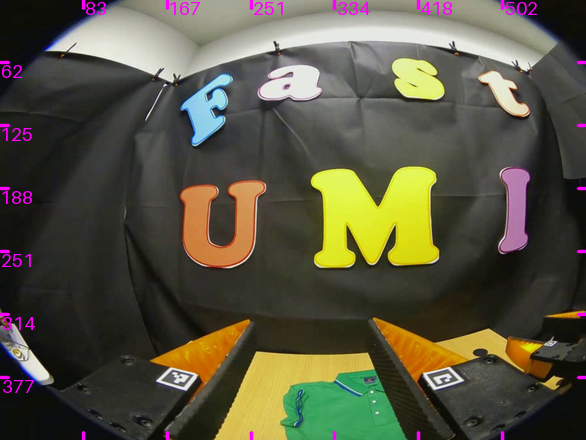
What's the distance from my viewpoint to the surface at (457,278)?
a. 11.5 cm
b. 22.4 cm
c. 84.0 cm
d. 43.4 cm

d. 43.4 cm

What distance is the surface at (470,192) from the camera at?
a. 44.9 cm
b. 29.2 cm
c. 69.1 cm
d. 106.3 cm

a. 44.9 cm

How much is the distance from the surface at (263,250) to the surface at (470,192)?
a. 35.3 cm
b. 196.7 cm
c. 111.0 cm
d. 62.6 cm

d. 62.6 cm

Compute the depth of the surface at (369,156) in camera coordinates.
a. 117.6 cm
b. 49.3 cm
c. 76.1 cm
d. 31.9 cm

b. 49.3 cm

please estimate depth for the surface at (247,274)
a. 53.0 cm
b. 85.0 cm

a. 53.0 cm

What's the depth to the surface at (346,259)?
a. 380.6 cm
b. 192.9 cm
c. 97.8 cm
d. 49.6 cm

d. 49.6 cm

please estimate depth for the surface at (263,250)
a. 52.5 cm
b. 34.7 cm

a. 52.5 cm

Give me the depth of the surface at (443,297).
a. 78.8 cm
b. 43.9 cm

b. 43.9 cm

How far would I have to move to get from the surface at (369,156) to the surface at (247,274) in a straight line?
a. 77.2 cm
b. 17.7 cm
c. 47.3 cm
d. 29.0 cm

c. 47.3 cm

